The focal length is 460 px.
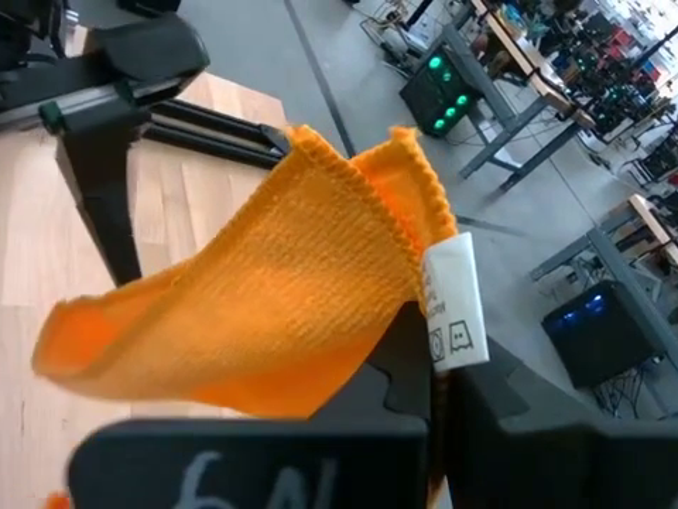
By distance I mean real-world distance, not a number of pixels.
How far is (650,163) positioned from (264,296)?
5.66 meters

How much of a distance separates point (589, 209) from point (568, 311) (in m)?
2.32

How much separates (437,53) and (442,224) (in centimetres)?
371.5

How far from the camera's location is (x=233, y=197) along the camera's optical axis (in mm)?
634

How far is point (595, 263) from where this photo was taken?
9.929 feet

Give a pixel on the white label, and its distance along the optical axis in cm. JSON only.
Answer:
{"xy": [452, 318], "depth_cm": 7.9}

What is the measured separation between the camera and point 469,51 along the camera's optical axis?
327.8cm

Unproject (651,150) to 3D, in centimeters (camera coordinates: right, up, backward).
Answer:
(332.4, 110.3, -458.4)

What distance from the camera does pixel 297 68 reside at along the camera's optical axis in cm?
294.7

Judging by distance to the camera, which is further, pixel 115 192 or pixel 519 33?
pixel 519 33

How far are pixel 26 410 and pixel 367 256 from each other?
37.2cm

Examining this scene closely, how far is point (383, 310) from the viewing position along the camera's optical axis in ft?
0.38

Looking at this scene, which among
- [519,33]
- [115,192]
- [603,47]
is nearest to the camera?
[115,192]

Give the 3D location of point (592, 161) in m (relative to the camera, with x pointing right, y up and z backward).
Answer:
(2.831, 1.033, -4.881)

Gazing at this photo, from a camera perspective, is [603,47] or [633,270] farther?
[603,47]

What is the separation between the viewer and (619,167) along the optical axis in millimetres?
4732

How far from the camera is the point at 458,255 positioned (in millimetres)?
81

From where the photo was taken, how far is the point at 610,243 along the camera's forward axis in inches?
107.52
